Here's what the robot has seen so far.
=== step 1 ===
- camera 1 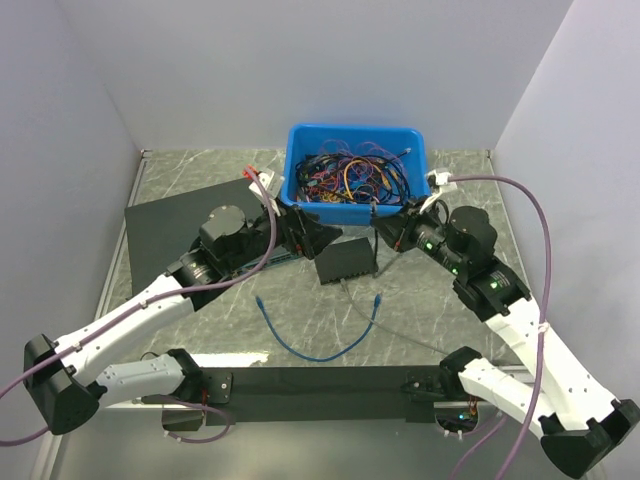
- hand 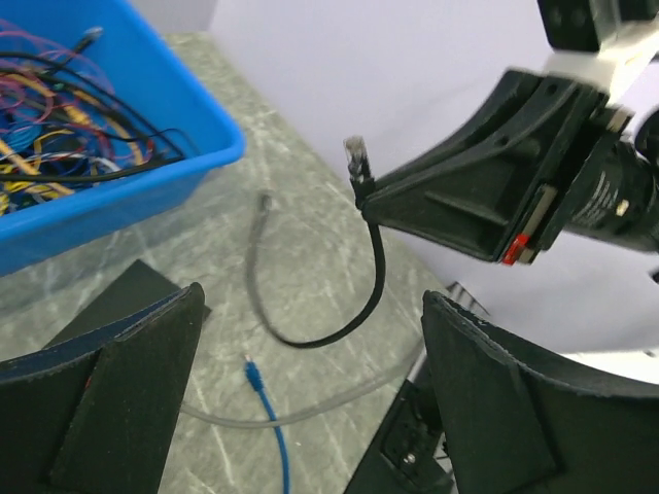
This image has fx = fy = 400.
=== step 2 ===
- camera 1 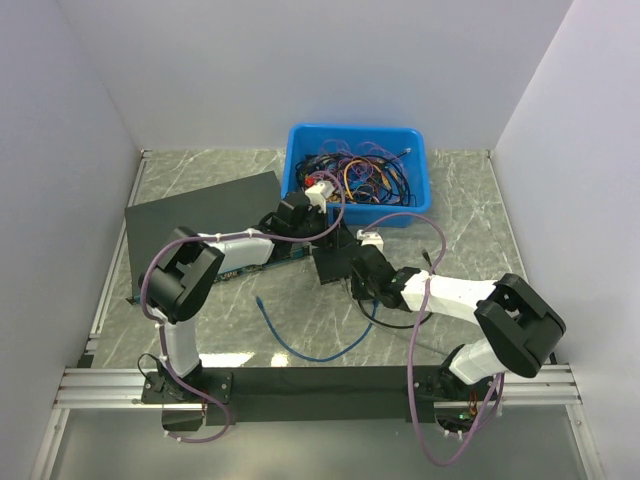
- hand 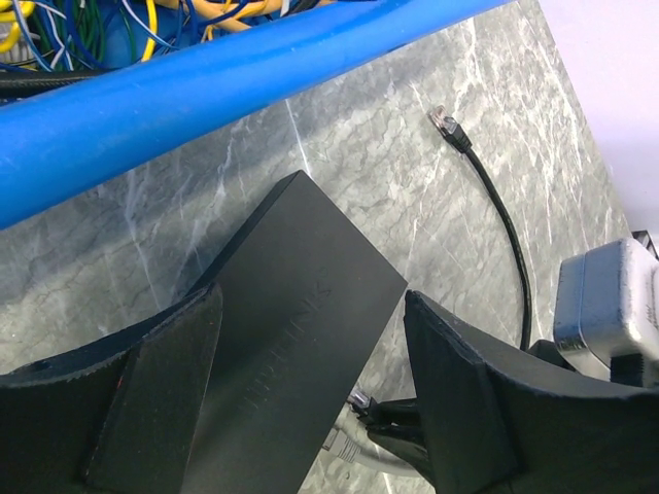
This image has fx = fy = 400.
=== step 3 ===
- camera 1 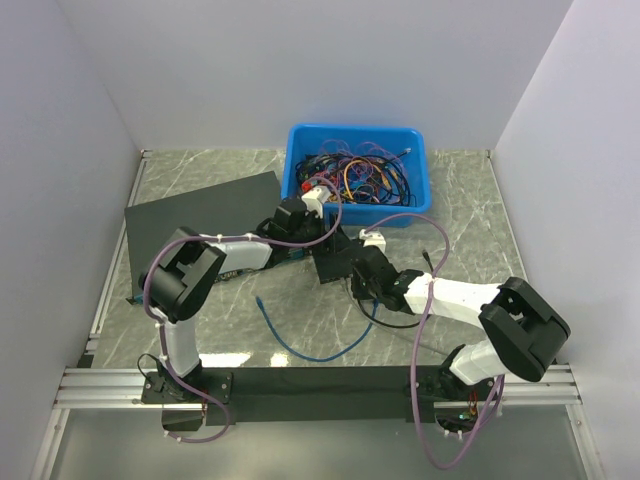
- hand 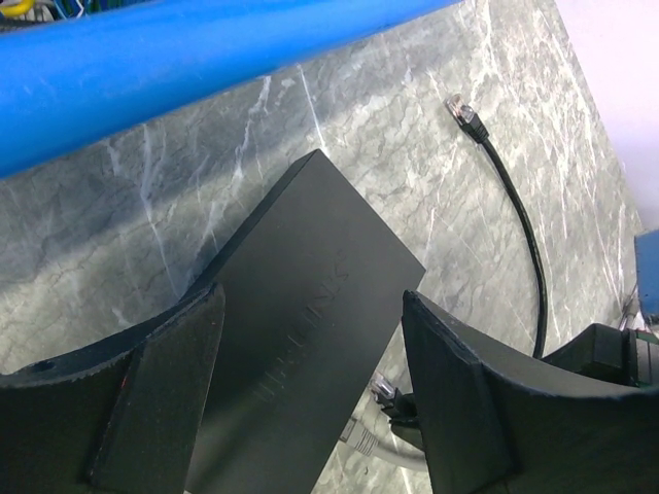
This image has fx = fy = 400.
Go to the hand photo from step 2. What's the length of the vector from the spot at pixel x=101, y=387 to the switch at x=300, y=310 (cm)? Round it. 14 cm
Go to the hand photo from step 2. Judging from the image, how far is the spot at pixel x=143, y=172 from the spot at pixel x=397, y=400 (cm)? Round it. 19 cm
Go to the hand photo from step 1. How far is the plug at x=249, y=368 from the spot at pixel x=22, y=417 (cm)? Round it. 41 cm
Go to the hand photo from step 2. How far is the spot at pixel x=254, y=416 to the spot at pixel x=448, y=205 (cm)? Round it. 22 cm
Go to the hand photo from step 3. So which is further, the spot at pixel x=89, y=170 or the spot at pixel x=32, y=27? the spot at pixel x=89, y=170
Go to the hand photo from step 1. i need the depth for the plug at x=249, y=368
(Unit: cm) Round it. 46 cm
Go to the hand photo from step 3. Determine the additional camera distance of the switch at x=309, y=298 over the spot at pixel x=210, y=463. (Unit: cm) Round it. 4 cm
